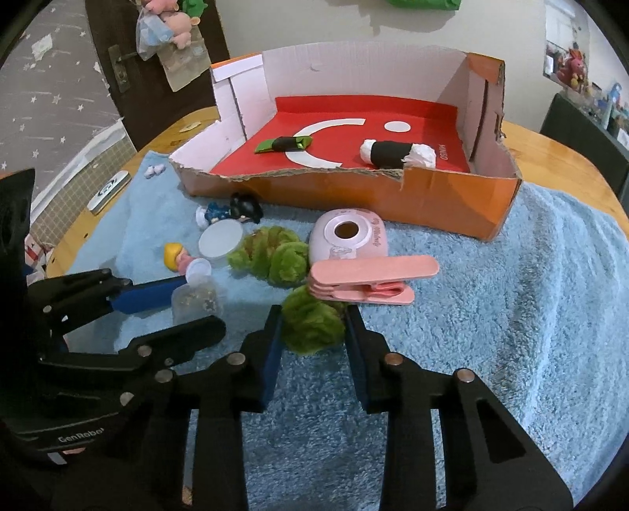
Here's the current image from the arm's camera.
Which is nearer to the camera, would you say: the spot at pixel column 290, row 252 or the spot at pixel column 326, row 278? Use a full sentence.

In the depth comparison of the spot at pixel column 290, row 252 and the spot at pixel column 326, row 278, the closer one is the spot at pixel column 326, row 278.

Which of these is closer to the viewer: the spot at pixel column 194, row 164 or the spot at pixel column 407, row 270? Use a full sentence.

Of the spot at pixel column 194, row 164 and the spot at pixel column 407, row 270, the camera is closer to the spot at pixel column 407, row 270.

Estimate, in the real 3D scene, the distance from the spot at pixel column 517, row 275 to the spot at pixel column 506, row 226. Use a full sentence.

The distance of the spot at pixel column 517, row 275 from the spot at pixel column 506, row 226 is about 44 millimetres.

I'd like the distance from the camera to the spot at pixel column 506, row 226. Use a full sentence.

The z-distance from the camera to the spot at pixel column 506, row 226 is 140 millimetres.

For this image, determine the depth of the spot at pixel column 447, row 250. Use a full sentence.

The camera is separated from the spot at pixel column 447, row 250 by 139 millimetres.

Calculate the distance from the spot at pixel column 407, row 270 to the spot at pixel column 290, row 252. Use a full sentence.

The real-world distance between the spot at pixel column 407, row 270 and the spot at pixel column 290, row 252 is approximately 60 millimetres.

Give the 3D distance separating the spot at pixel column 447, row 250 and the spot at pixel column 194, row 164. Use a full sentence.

The spot at pixel column 447, row 250 and the spot at pixel column 194, row 164 are 236 millimetres apart.

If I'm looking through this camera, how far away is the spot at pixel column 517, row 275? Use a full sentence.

The spot at pixel column 517, row 275 appears at a camera distance of 115 millimetres.

